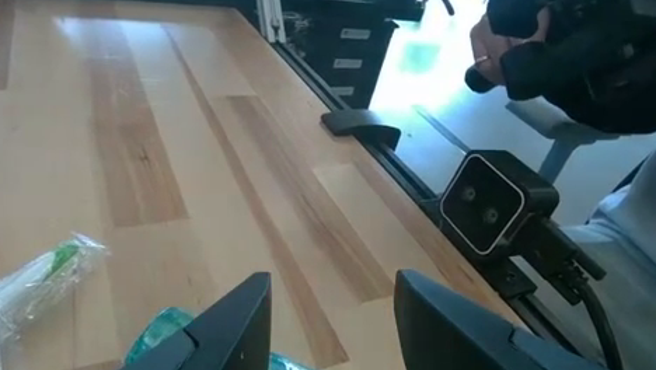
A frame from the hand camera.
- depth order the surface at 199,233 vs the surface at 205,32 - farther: The surface at 205,32.
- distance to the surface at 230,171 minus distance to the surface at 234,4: -274mm.
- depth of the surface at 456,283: 242mm.
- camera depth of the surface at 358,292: 220mm.
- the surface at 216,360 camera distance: 62mm.
